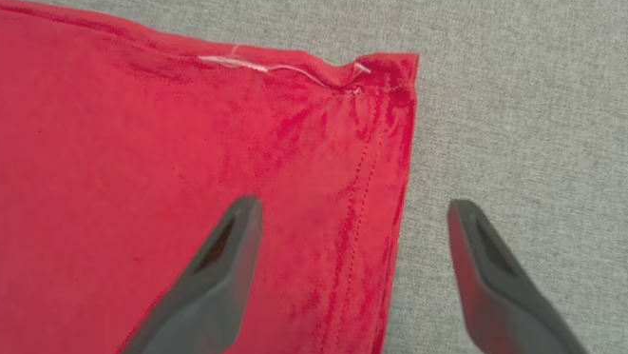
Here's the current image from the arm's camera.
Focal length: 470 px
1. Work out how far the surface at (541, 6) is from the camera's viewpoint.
0.199 m
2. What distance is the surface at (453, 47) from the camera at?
0.192 m
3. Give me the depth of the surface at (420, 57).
0.191 m
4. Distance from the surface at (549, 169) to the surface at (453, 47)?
0.064 m
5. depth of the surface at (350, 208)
0.173 m
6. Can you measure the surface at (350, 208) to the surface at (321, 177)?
0.016 m
